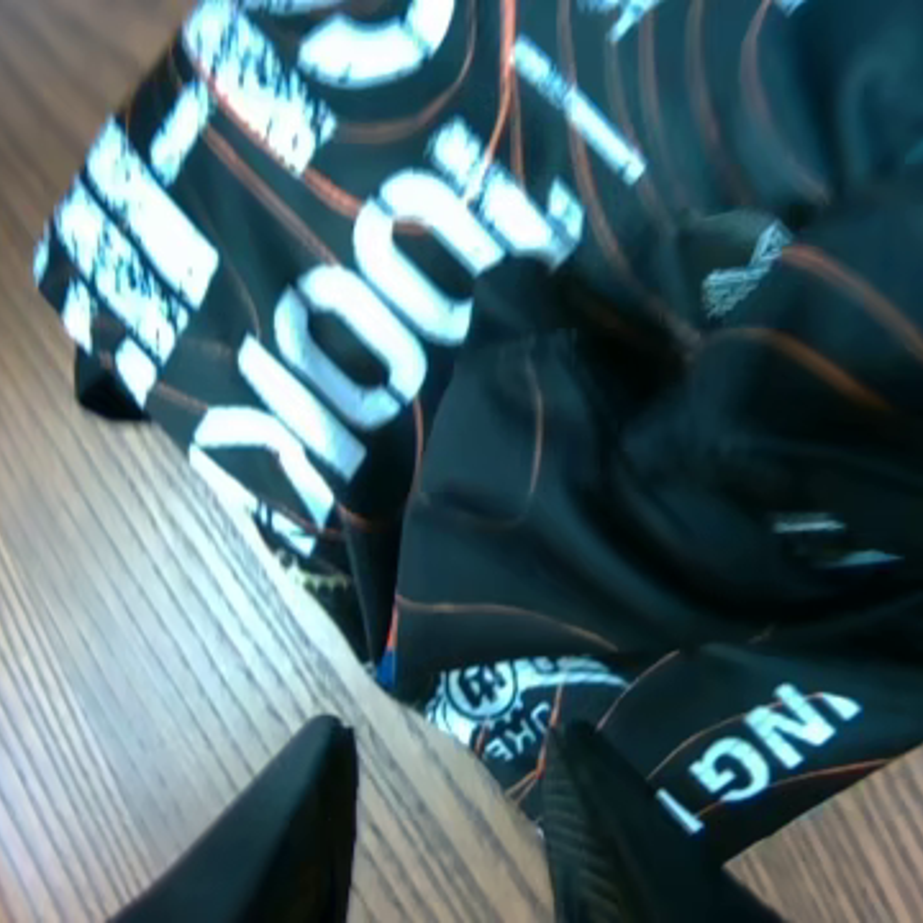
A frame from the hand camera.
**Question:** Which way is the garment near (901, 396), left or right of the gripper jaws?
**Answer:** right

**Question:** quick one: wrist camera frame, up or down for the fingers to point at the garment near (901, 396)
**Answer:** up

